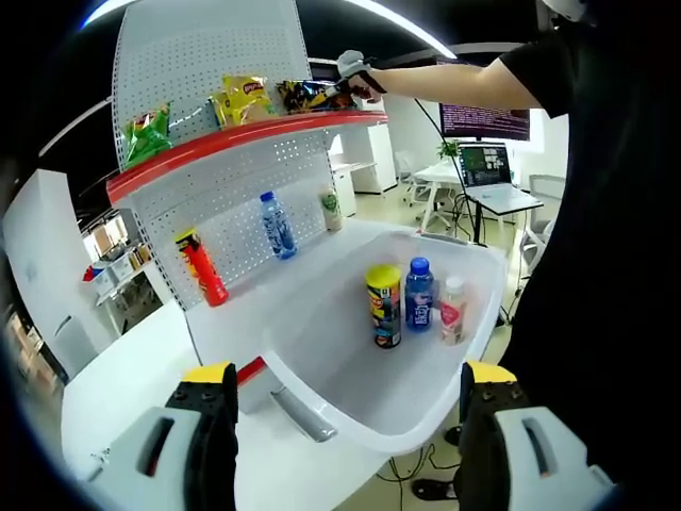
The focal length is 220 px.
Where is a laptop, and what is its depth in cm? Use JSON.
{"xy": [487, 169], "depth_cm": 87.6}
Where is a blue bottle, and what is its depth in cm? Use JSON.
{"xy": [419, 294], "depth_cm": 45.9}
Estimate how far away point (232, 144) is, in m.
0.305
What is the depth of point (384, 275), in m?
0.434
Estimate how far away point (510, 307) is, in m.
1.352
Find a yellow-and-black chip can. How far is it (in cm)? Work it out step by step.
Location: (384, 306)
Opposite edges: (369, 306), (400, 306)
Size in pixels = 400 − 369 = 31 px
True size ≈ 6.4 cm
Depth = focal length × true size / size in pixels = 220 × 6.4 / 31 = 45.4 cm
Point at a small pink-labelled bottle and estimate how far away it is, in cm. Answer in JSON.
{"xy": [453, 310], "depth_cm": 42.2}
